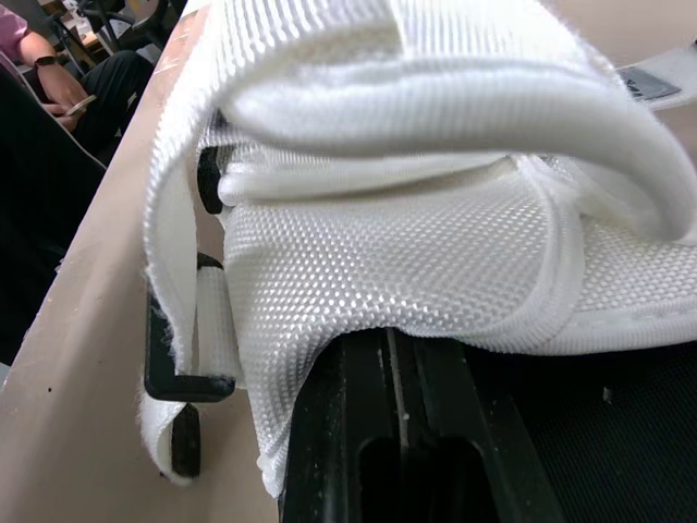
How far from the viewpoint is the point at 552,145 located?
61 mm

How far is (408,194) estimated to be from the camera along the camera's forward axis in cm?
8.0

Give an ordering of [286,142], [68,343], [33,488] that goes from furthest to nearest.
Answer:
[68,343] > [33,488] > [286,142]

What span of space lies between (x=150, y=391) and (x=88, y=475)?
0.323ft

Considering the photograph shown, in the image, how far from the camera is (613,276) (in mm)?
66

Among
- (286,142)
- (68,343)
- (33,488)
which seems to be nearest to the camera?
(286,142)

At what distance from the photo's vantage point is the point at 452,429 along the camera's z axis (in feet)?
0.174

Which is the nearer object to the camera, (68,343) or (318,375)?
(318,375)

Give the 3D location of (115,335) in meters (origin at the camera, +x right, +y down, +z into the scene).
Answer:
(-0.100, 0.030, 0.180)

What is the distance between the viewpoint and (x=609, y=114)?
0.197 feet

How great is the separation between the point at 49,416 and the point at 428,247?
17.0 centimetres

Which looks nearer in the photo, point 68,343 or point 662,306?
point 662,306

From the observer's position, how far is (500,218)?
0.230 feet

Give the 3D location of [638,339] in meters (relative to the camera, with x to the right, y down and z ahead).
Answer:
(0.044, 0.011, 0.065)

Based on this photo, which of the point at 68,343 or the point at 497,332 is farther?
the point at 68,343

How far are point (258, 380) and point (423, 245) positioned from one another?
1.34 inches

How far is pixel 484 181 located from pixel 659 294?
3.3cm

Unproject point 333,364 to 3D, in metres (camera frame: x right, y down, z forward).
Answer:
(-0.002, 0.014, 0.062)

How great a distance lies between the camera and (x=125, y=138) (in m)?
0.334

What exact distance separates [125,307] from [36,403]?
49 mm

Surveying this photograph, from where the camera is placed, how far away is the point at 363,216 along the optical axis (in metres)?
0.077

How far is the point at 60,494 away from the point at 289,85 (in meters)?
0.152

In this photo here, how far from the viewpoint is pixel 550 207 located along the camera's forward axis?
2.79 inches
